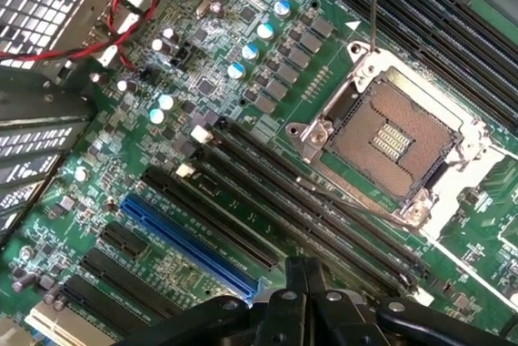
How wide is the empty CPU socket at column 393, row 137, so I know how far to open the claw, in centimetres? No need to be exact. 6
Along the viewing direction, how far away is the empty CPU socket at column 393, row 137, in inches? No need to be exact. 8
